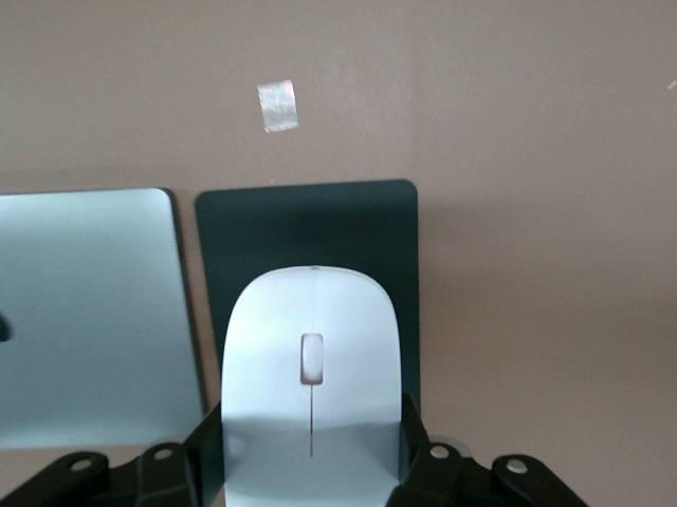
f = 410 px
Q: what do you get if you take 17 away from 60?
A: 60 minus 17 is 43.
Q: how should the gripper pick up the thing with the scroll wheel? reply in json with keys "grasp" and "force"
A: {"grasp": "close on its left and right sides, keeping off the wheel and buttons", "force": "gentle but firm"}
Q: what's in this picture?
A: a white computer mouse on a dark rectangular pad, next to part of a silver device that looks like a closed laptop, with black gripper parts at the bottom and a small shiny sticker on the plain tan surface.
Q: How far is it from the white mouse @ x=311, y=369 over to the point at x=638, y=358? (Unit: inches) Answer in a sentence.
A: The actual distance between the white mouse @ x=311, y=369 and the point at x=638, y=358 is close to 12.4in.
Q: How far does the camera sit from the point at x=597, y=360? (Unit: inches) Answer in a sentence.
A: The range from the camera to the point at x=597, y=360 is 12.7in.
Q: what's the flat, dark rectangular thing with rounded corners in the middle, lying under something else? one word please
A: mousepad
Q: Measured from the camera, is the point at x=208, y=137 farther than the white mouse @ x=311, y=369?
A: Yep.
